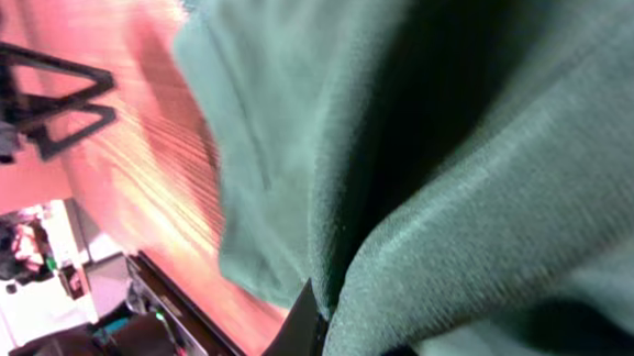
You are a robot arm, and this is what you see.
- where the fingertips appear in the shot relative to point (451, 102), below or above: below
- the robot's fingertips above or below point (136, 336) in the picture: above
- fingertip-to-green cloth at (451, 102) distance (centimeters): 8.1
